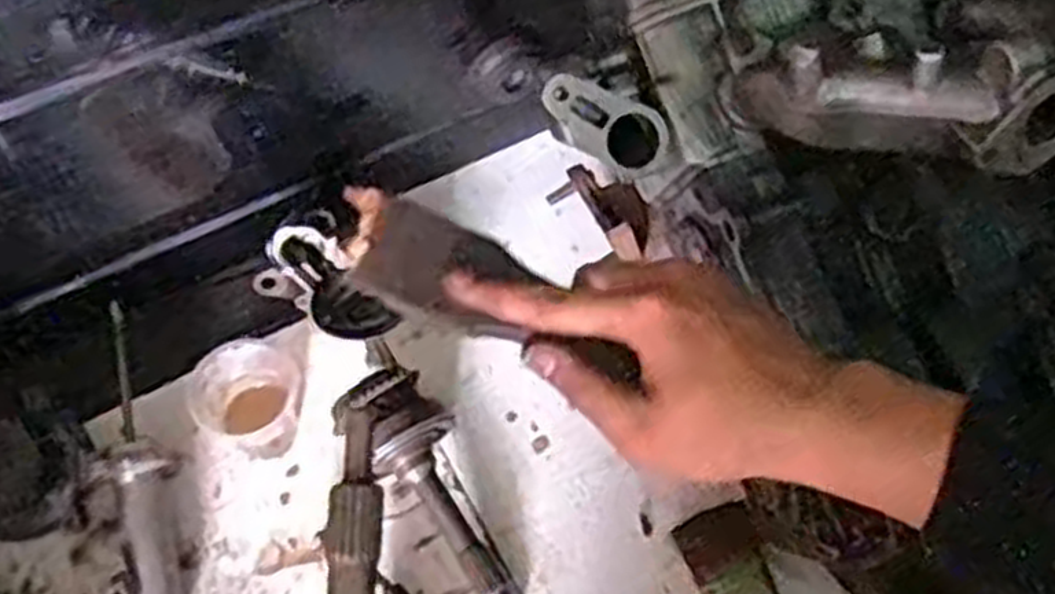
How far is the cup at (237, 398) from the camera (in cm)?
77.0
